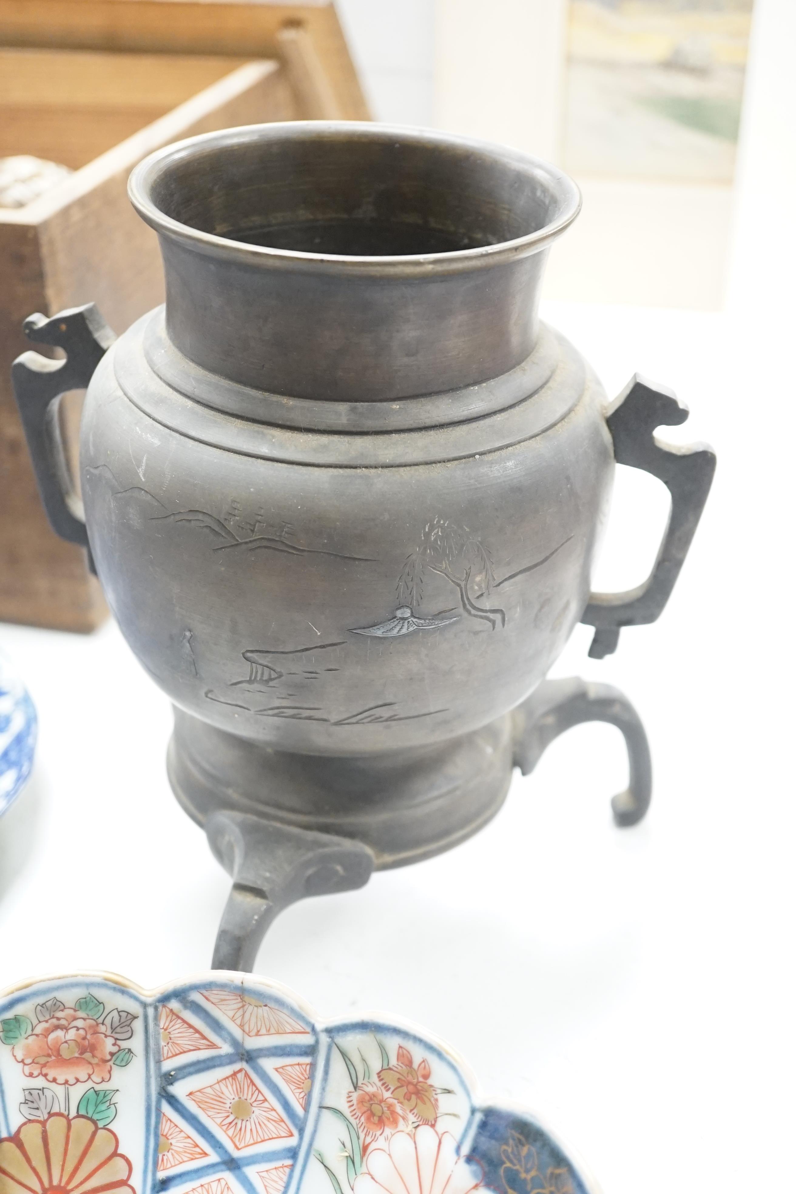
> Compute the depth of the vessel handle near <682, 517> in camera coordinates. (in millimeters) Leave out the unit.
657
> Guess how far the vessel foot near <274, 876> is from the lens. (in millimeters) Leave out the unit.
653
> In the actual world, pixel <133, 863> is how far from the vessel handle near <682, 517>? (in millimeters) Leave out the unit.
240
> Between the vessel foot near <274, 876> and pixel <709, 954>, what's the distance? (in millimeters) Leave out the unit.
163
